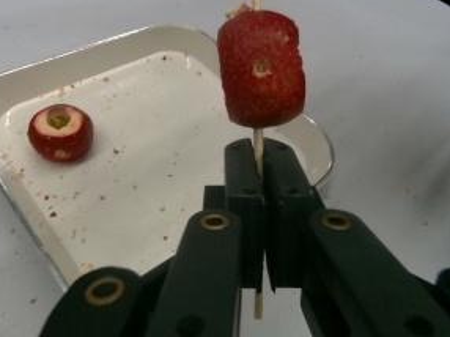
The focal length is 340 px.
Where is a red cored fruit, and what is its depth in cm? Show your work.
Location: (62, 125)
Edge pixels: (61, 104), (61, 161)
Size in pixels = 161 - 104 = 57 px
Real size: about 2.8 cm
Distance = focal length * real size / size in pixels = 340 * 2.8 / 57 = 16.7 cm
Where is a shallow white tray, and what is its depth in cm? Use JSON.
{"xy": [106, 207], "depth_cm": 15.9}
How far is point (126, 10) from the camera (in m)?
0.269
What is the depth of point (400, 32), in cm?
33.2
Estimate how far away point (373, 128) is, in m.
0.234
